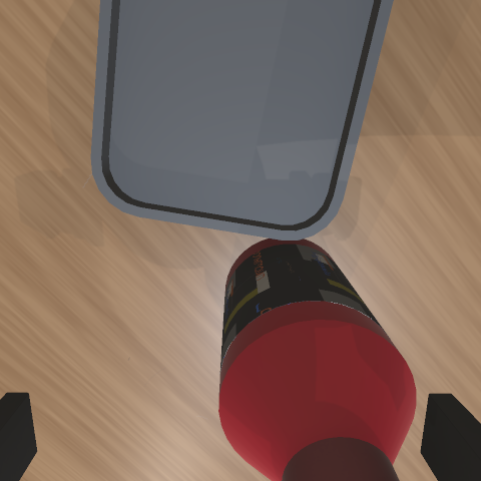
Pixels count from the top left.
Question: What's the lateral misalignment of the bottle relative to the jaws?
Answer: 0.023 metres right, approximately.

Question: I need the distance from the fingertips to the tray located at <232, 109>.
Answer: About 0.144 metres straight-line.

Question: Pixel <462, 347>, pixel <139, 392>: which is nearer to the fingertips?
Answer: The nearer one: pixel <139, 392>.

